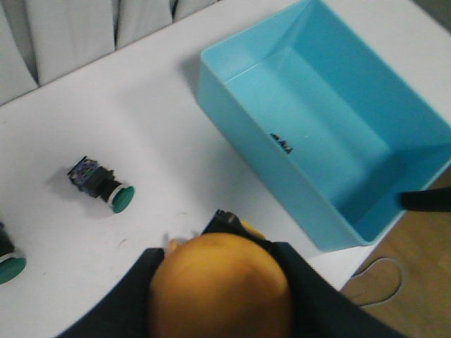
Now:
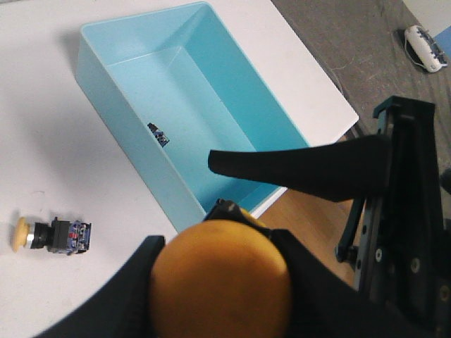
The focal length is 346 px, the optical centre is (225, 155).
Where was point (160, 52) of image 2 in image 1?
[269, 59]
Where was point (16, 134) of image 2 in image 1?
[155, 162]
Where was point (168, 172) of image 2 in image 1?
[300, 182]
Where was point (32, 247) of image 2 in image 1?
hidden
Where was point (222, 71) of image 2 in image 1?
[338, 65]
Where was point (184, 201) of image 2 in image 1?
[321, 212]
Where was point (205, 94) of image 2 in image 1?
[322, 92]
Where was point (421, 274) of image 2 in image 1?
moved
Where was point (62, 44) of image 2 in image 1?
[181, 71]
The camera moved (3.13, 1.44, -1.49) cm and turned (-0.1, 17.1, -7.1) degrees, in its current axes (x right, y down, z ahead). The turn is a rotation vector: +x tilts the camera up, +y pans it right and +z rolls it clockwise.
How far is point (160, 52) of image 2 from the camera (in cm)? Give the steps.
In image 1: (269, 59)
Lens distortion: small
Corrected for the turn = (269, 59) rotated by (0.1, -17.1, 7.1) degrees = (177, 58)
Disparity in x = 177 - 160 = 17 px
Pixels from centre = 177 - 225 = -48 px
Depth = (focal length · move right - pixels from centre · move ahead) / disparity = (346 · 3.13 - (-48) · (-1.49)) / 17 = (1082.98 - 71.52) / 17 = 1011.46 / 17 = 59.5 cm
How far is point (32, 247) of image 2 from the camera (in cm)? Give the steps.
In image 1: hidden, so can't triangulate
Depth ≈ 38.8 cm
